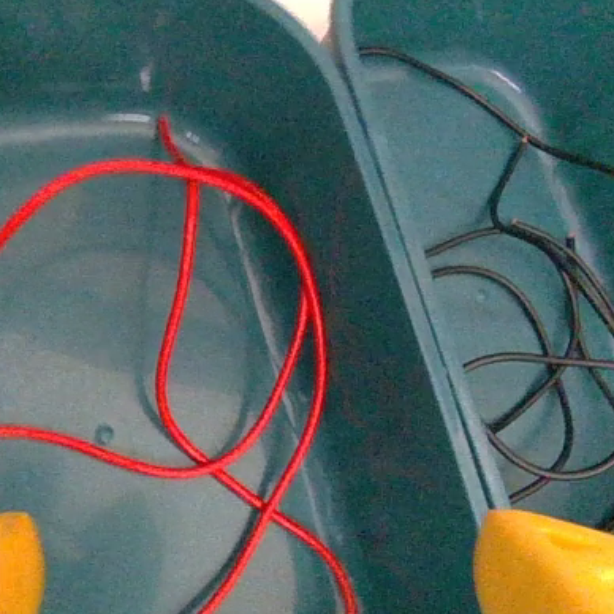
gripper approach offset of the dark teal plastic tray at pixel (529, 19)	0.23 meters
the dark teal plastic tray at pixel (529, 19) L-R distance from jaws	0.12 meters right
